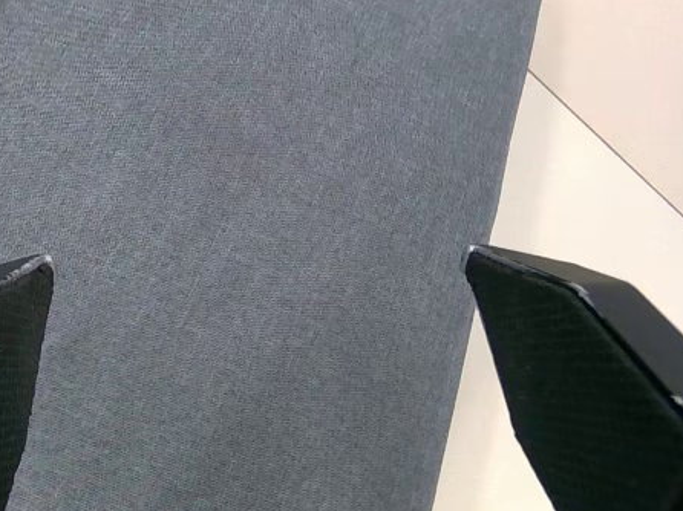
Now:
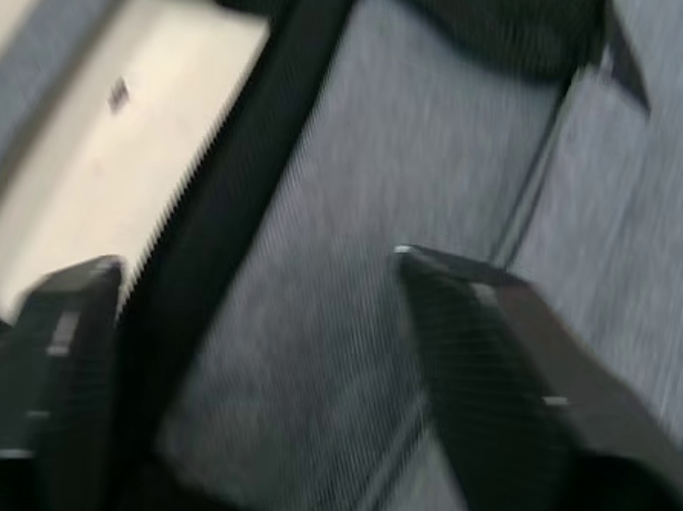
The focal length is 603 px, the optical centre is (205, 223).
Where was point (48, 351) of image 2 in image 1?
on the gripper
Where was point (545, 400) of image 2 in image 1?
on the gripper
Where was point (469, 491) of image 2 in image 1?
on the gripper
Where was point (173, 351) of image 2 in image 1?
out of view
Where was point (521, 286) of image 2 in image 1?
on the gripper
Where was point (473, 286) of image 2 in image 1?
on the gripper
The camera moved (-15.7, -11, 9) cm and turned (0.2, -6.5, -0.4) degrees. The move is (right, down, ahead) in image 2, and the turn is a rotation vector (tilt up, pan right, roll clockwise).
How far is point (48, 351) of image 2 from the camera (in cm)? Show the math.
Same point in image 1: it moves with the camera, so can't triangulate
Depth by eye ~ 6.9 cm
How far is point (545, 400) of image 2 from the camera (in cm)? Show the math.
Same point in image 1: it moves with the camera, so can't triangulate
Depth by eye ~ 6.2 cm
